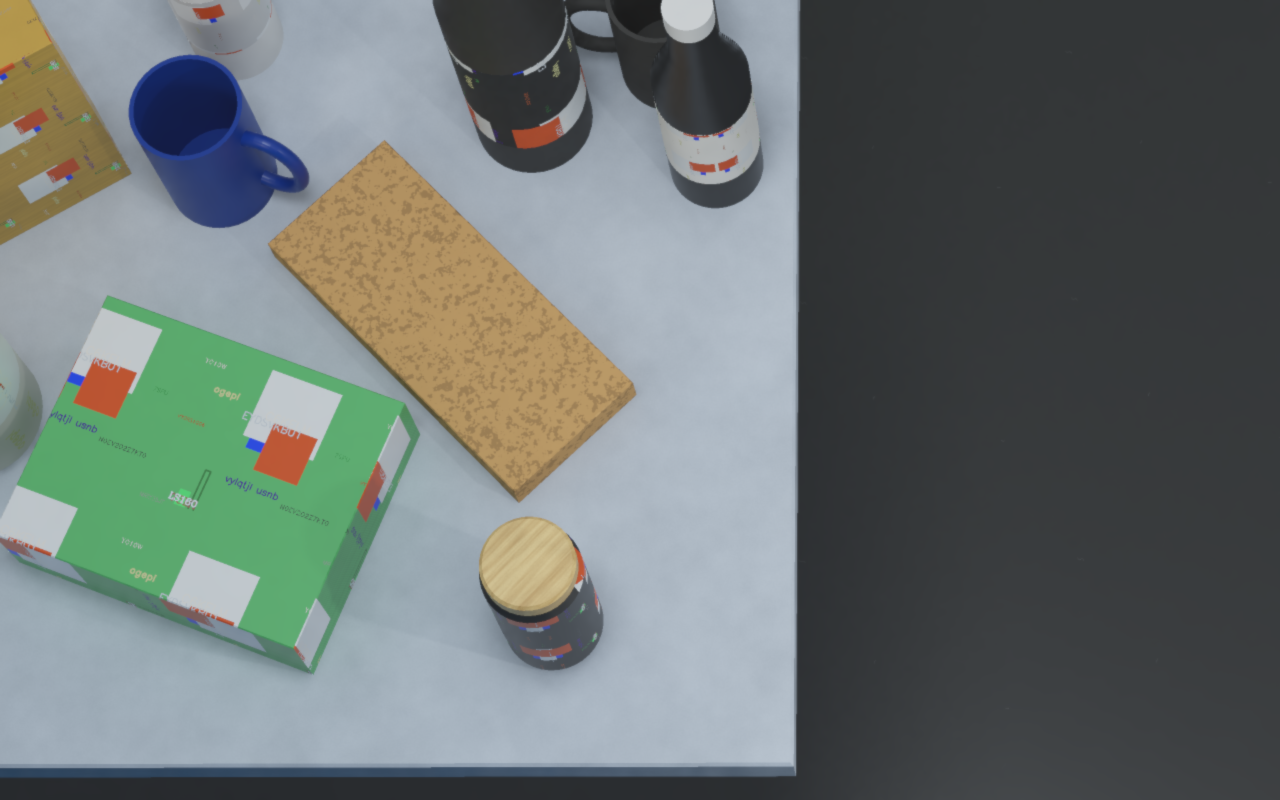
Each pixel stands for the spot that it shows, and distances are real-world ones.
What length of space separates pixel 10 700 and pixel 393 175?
408mm

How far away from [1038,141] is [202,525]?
104.9cm

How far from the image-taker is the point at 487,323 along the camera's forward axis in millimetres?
2098

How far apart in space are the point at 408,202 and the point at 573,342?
14.5cm

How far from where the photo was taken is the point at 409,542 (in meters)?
2.08

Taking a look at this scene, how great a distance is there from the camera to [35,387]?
2.12 meters

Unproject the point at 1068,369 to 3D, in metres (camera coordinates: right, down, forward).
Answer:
(0.354, -0.025, 2.769)

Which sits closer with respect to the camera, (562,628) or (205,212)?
(562,628)

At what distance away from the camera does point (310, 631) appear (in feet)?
6.63

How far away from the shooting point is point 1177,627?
2689 millimetres

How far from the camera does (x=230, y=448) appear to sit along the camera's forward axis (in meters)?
2.05

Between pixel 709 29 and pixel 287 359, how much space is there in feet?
1.24

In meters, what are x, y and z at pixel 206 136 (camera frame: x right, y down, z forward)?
(-0.282, -0.171, 2.182)

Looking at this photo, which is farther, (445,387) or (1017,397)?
(1017,397)

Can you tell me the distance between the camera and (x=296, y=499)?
2032 mm

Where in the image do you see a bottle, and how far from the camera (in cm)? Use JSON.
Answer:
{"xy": [706, 108], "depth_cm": 199.8}

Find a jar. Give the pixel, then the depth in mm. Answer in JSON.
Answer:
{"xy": [540, 593], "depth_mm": 1922}

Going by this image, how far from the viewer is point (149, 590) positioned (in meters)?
2.02

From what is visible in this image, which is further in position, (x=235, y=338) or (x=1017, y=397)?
(x=1017, y=397)
